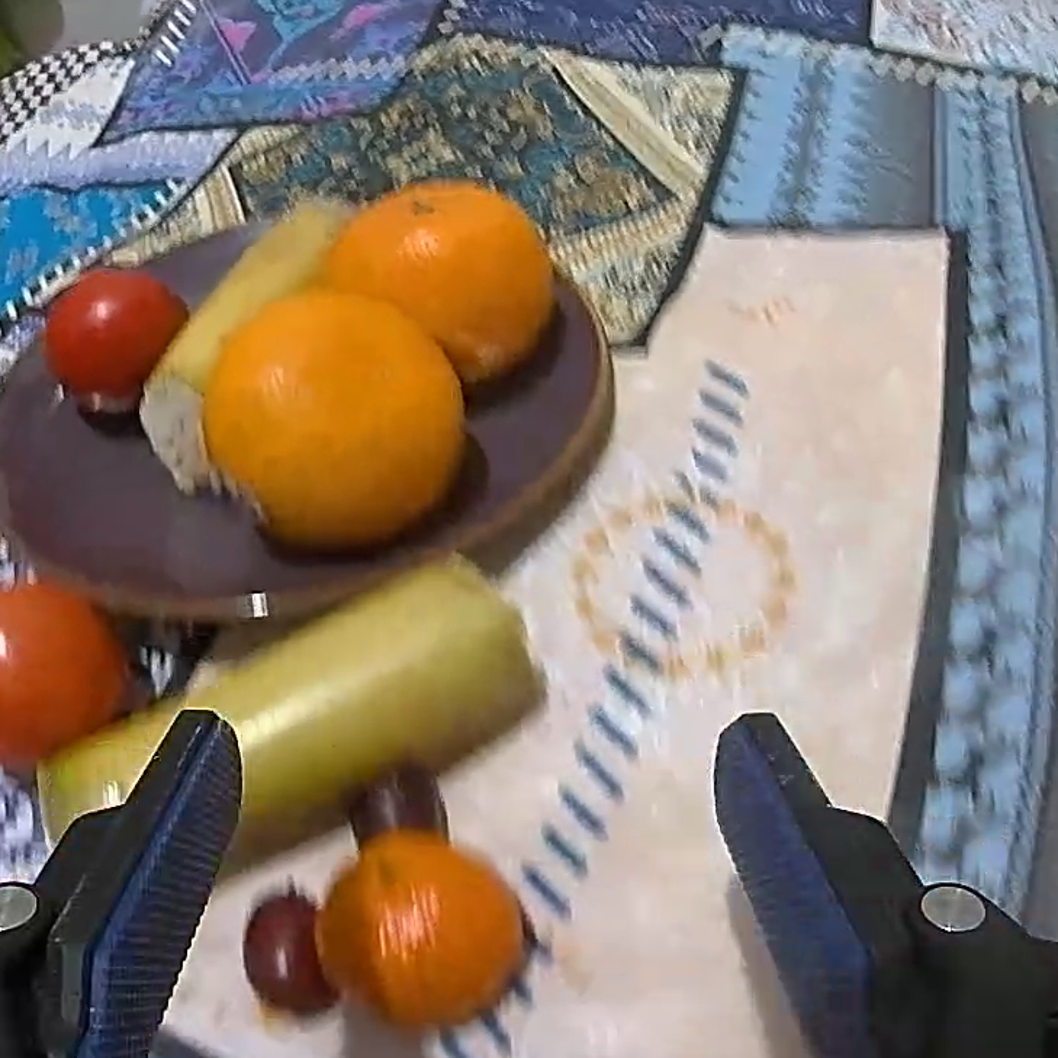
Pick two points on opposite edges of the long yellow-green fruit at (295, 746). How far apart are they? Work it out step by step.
True span ≈ 3.8 cm
Endpoints: (249, 657), (333, 817)
Apparent span = √((333 − 249)² + (817 − 657)²) = 181 px
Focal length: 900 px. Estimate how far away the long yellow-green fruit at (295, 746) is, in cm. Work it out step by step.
Distance from the camera = focal length × true span / apparent span = 900 × 3.8 / 181 = 18.9 cm
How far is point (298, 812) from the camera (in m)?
0.175
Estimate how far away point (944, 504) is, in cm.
19.6
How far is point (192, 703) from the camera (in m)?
0.180
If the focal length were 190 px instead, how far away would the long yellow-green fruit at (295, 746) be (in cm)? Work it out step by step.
Distance from the camera = focal length × true span / apparent span = 190 × 3.8 / 181 = 4.0 cm
